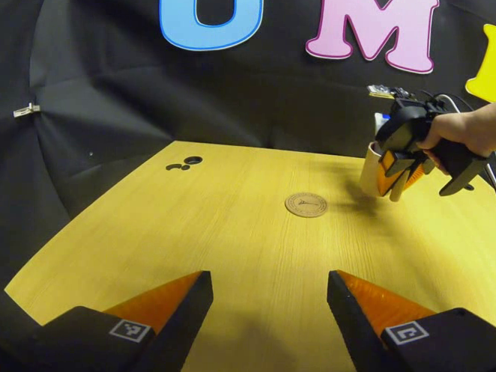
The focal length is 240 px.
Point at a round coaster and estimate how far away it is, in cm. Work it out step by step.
Location: (305, 203)
Opposite edges: (285, 204), (327, 204)
Span in the image = 327 - 285 = 42 px
True span: about 8.9 cm
Depth = focal length * true span / span in the image = 240 * 8.9 / 42 = 50.9 cm
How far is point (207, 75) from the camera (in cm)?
60.9
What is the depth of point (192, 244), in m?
0.367
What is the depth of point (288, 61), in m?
0.569
